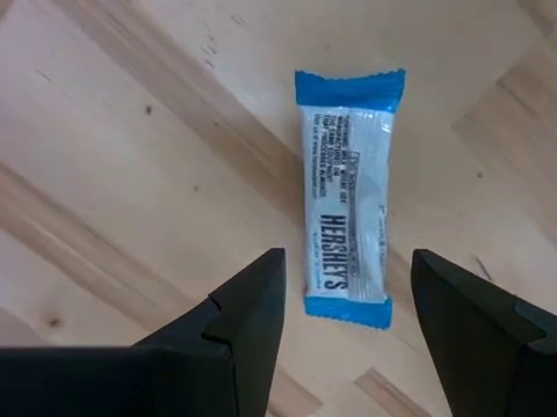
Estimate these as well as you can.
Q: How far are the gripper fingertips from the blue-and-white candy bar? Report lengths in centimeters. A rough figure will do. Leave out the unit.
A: 2
